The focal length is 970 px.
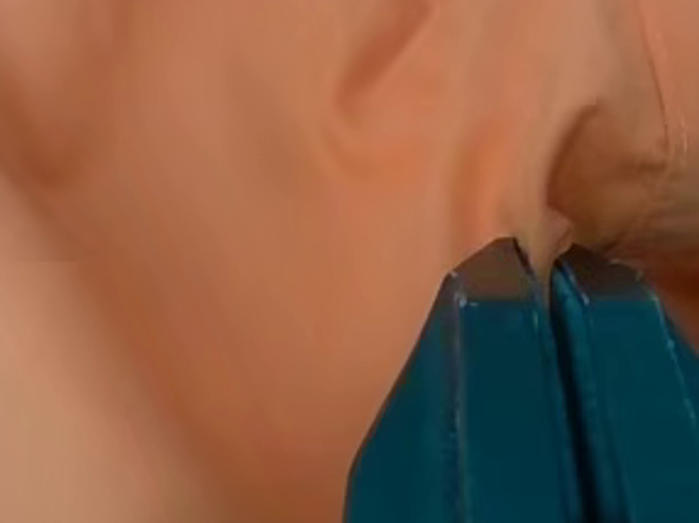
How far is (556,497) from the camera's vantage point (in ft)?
0.205

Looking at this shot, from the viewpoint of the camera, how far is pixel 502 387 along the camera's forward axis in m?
0.069

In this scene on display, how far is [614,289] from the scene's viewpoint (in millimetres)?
77

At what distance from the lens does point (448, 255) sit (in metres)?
0.112

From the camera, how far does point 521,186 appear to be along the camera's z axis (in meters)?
0.087

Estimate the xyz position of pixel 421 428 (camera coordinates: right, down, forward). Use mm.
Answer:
(5, 12, 68)

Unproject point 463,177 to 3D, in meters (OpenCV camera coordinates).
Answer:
(0.013, -0.009, 0.107)

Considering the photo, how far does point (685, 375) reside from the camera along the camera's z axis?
0.069 metres

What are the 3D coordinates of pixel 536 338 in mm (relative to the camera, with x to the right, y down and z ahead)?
(14, 6, 73)

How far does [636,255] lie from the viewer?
0.096 metres

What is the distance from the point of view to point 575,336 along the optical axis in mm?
73

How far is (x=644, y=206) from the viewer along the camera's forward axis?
0.298 feet

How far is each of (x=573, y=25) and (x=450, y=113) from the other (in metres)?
0.026
